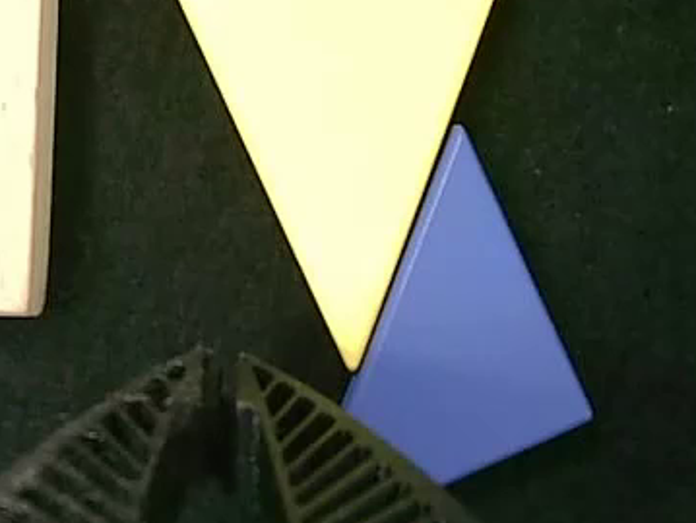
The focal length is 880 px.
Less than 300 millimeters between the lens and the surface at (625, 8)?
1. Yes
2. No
1
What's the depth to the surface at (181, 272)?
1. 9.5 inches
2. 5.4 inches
2
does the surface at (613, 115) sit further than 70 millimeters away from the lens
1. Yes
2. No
1
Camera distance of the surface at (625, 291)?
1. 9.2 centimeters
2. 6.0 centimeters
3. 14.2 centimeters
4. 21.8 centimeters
3
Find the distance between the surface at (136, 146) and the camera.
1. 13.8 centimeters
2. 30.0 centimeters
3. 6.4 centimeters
1
